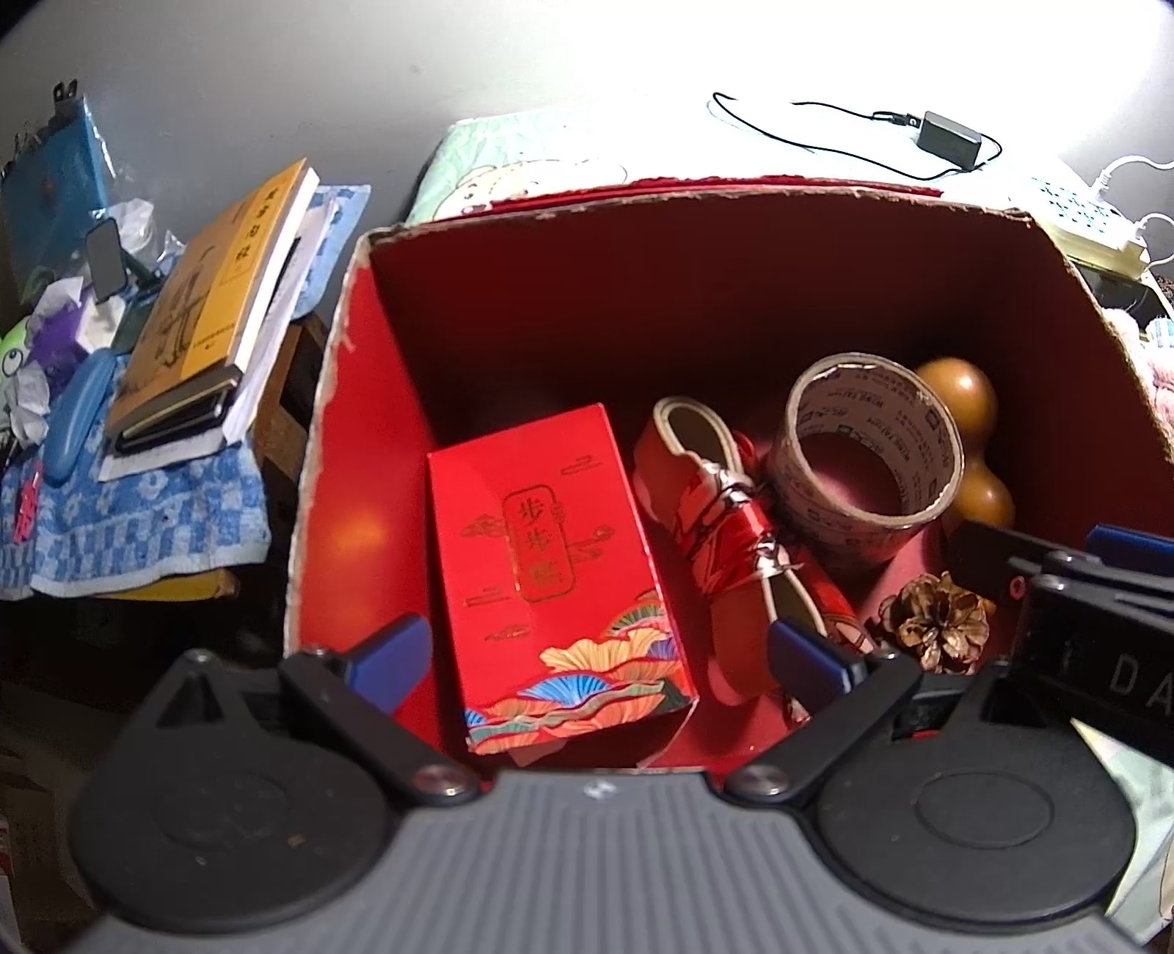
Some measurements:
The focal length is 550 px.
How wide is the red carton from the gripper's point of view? Approximately 7.8 centimetres
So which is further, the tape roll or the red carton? The tape roll
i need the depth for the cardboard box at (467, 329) Approximately 21.6 centimetres
